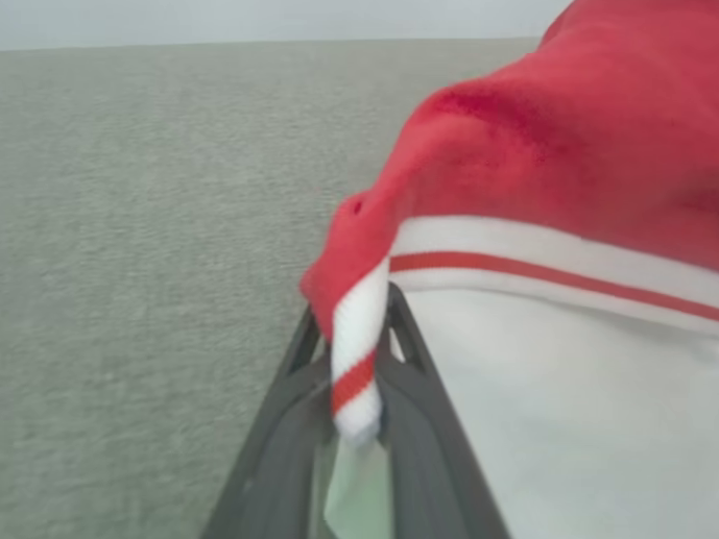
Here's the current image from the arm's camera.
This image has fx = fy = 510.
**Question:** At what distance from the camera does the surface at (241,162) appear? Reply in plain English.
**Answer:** The distance from the camera to the surface at (241,162) is 0.216 m.

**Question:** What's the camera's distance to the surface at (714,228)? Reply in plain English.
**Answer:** The distance between the lens and the surface at (714,228) is 0.157 m.

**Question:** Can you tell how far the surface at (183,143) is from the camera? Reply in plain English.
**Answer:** Relative to the camera, the surface at (183,143) sits at a depth of 0.225 m.

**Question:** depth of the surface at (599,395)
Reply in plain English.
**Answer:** The photo places the surface at (599,395) at a depth of 0.148 m.

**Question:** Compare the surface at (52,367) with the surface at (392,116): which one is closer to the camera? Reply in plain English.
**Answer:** Between the surface at (52,367) and the surface at (392,116), the lens is nearest to the surface at (52,367).

